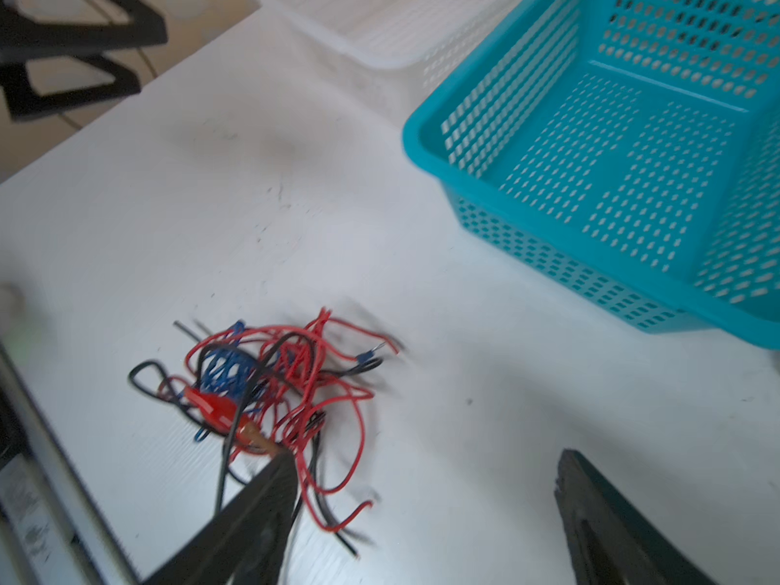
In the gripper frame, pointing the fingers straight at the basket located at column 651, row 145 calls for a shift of 9.3 inches right and 2.3 inches up.
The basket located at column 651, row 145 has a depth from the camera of 13.6 inches.
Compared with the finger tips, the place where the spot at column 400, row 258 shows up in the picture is higher.
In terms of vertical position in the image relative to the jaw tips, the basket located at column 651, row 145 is further up.
